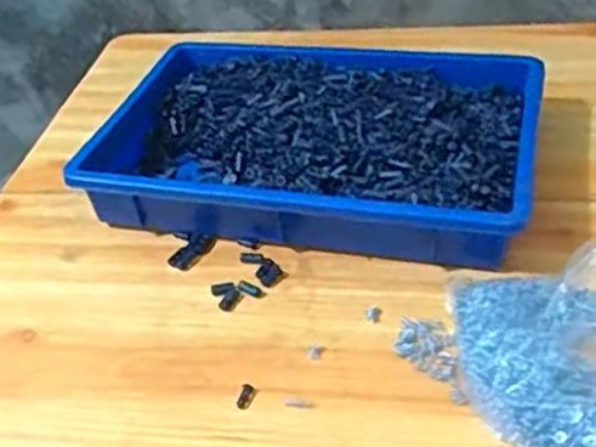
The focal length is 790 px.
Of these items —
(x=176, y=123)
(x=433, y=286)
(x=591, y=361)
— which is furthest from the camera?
(x=176, y=123)

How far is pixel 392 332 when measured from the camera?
55.5cm

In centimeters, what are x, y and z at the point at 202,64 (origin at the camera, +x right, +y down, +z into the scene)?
(-9.3, -15.3, 76.7)

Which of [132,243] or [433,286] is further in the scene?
[132,243]

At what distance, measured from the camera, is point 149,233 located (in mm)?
663

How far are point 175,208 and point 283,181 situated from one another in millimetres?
93

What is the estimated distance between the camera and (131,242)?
658 millimetres

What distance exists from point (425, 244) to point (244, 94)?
0.251m

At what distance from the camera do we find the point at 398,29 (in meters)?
0.889

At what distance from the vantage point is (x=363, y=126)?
67.1 cm

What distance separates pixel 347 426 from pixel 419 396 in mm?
51

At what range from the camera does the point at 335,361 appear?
0.543 metres

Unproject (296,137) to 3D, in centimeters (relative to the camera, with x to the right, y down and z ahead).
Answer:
(-0.1, -7.4, 68.0)

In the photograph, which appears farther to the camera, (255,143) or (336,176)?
(255,143)

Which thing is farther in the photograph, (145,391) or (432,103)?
(432,103)

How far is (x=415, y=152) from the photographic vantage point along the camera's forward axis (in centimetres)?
63.7

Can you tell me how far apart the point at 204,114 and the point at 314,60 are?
11.8 centimetres

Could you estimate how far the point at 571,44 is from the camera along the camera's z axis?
2.727ft

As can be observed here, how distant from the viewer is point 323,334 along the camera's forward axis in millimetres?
561

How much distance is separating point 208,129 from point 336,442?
0.351 metres

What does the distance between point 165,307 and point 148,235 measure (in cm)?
9.1

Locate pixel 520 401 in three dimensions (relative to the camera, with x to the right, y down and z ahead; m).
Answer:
(0.130, 0.104, 0.464)

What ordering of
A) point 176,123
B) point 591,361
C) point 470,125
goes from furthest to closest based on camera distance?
point 176,123, point 470,125, point 591,361
